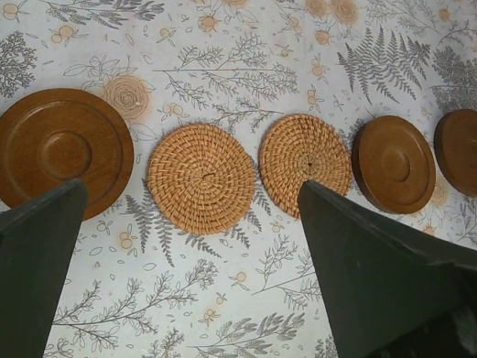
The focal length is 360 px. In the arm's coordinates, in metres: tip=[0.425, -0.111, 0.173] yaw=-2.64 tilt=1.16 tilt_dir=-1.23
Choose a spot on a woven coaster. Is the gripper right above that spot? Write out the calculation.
Woven coaster: at (200, 169)
Where the gripper would land: (129, 211)
Error right in the image ≈ 0.060 m
Error up in the image ≈ 0.038 m
Image right, in the arm's axes = (cos(yaw), sin(yaw)) = (cos(-2.64), sin(-2.64)) = (-0.877, -0.481)
Image up, in the arm's axes = (-sin(yaw), cos(yaw)) = (0.481, -0.877)
Move = error right * image right + error up * image up = 0.060 * (-0.877, -0.481) + 0.038 * (0.481, -0.877) = (-0.034, -0.062) m
Goal = tip + move = (0.425, -0.111) + (-0.034, -0.062) = (0.391, -0.173) m
Length of the move = sqrt((-0.034)^2 + (-0.062)^2) = 0.071 m
Lined up (within 0.02 m)? 0.071 >= 0.02, so no
